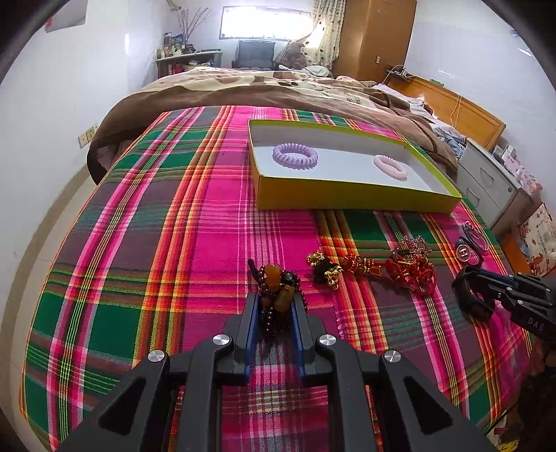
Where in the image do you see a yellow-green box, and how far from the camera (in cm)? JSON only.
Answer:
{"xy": [347, 194], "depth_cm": 17.8}

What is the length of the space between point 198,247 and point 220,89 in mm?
772

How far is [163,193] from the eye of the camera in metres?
0.182

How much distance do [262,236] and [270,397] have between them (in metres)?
0.113

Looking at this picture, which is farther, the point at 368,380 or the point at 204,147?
the point at 204,147

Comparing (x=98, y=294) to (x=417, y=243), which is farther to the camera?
(x=417, y=243)

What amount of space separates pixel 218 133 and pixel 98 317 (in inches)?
11.14

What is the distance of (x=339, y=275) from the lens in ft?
0.489

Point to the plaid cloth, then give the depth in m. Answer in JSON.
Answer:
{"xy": [173, 243], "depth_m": 0.149}

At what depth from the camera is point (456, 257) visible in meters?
0.177

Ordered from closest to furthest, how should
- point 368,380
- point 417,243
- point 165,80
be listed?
1. point 368,380
2. point 417,243
3. point 165,80

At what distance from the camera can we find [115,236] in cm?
14.4

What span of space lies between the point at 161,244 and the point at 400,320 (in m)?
0.187

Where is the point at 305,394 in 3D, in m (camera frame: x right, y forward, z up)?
(0.016, 0.095, -0.083)

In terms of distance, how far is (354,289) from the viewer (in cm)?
14.3

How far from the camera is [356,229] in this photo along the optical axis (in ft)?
0.595

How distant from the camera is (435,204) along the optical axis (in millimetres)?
207

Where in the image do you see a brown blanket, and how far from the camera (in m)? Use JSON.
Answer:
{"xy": [278, 87], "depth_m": 0.751}

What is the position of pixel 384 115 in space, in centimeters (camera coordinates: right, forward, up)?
(50.7, 76.8, 59.1)

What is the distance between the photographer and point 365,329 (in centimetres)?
12.3

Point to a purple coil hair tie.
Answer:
(295, 155)

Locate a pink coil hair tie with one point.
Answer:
(390, 167)
